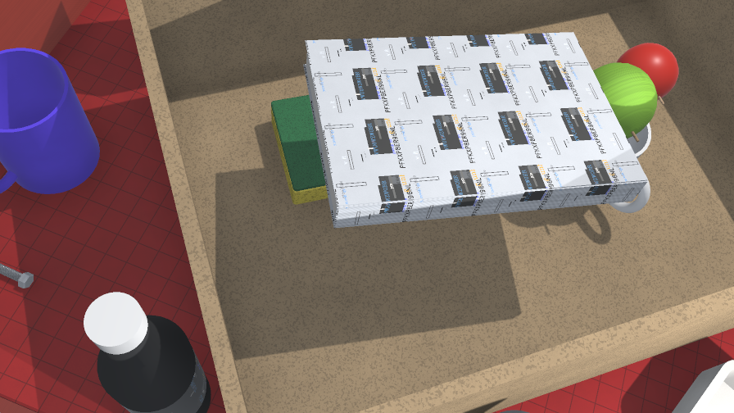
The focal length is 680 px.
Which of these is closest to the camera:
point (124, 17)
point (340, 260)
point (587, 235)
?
point (340, 260)

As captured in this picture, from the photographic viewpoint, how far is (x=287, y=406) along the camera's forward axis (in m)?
0.572

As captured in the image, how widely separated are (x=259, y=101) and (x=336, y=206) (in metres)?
0.267

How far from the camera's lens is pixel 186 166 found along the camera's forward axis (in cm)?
66.0

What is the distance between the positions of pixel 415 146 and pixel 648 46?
1.182ft

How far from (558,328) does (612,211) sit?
144 millimetres

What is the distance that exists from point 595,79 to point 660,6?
0.320 meters

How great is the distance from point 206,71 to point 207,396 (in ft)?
1.034

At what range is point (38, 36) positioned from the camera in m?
0.675

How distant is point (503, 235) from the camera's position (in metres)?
0.666

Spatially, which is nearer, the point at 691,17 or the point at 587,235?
the point at 587,235

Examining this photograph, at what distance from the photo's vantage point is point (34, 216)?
62.3 centimetres

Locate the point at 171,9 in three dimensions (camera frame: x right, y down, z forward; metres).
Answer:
(-0.169, -0.170, 0.584)

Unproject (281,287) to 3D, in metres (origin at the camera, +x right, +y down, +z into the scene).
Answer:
(-0.078, 0.074, 0.617)

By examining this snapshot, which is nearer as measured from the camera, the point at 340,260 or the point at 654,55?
the point at 340,260

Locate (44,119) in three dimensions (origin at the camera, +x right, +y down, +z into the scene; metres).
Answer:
(-0.260, -0.071, 0.547)

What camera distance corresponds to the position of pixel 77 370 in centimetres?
56.9

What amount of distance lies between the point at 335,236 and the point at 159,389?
0.841ft

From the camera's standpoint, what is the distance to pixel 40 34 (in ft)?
2.218

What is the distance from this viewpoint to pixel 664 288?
661 millimetres

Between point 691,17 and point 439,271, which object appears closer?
point 439,271

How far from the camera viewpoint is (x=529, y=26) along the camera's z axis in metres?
0.789

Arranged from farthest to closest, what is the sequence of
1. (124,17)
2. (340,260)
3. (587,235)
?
(124,17) > (587,235) > (340,260)
